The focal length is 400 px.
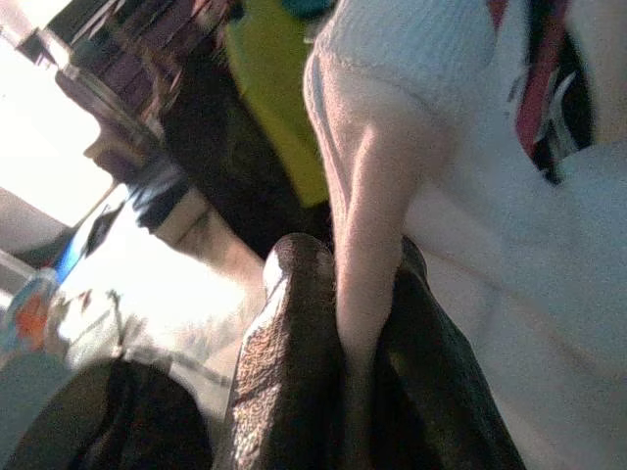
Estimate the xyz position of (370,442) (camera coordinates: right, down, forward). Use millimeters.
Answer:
(8, 32, 60)

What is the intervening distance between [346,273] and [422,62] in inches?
1.29

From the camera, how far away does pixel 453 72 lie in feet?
0.192

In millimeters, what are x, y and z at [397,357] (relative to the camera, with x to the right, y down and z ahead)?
(11, 17, 56)

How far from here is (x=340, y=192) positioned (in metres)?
0.064

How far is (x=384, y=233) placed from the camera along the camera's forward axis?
0.057 metres

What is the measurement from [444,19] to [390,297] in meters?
0.044

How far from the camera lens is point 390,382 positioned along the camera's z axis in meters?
0.056

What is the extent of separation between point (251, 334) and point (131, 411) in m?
0.468

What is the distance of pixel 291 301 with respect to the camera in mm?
62

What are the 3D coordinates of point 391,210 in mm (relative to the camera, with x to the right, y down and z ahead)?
(11, -3, 57)

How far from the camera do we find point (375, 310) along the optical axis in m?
0.059

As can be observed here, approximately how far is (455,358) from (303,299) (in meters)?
0.024

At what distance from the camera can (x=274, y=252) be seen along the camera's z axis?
3.11 inches

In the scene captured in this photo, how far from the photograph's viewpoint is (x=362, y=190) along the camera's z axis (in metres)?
0.058

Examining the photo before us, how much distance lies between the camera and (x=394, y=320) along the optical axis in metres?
0.059
